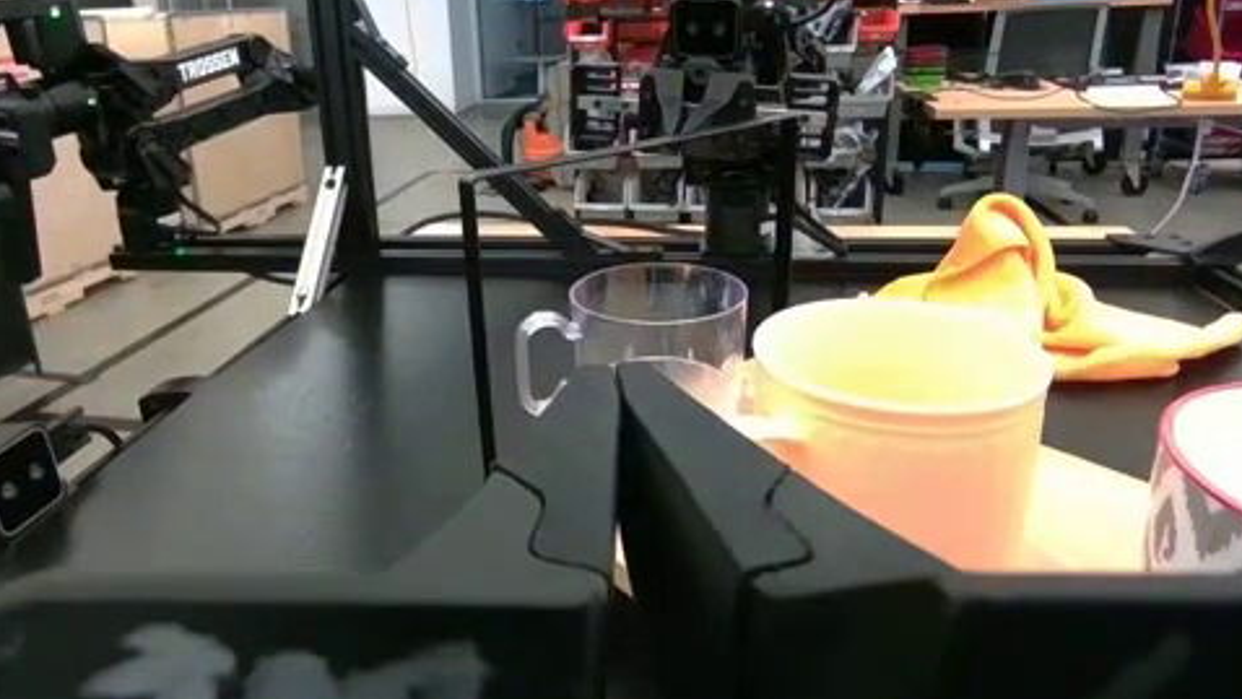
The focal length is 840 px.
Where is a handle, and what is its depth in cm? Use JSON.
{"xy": [544, 318], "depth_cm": 33.2}
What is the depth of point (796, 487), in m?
0.070
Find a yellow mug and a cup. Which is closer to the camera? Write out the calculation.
Yellow mug: at (902, 383), depth ≈ 28.7 cm
Cup: at (648, 297), depth ≈ 36.3 cm
Depths: 28.7 < 36.3
Closer: yellow mug
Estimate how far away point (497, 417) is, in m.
0.510
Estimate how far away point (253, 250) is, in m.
0.844
